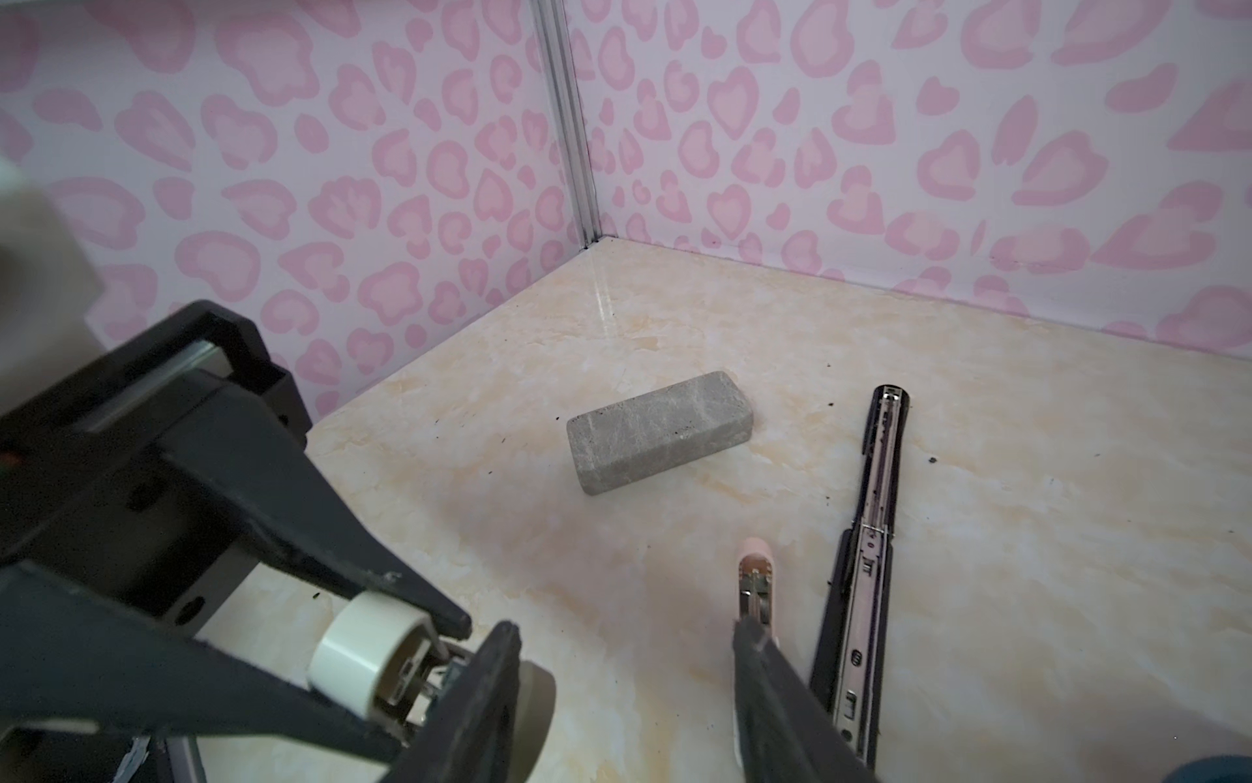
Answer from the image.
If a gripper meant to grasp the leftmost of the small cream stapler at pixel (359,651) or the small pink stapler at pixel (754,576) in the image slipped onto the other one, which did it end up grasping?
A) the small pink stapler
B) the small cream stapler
A) the small pink stapler
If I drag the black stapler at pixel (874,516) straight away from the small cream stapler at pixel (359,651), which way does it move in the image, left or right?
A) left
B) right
B) right
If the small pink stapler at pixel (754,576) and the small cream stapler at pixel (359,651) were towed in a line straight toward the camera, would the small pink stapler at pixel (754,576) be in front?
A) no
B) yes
A) no
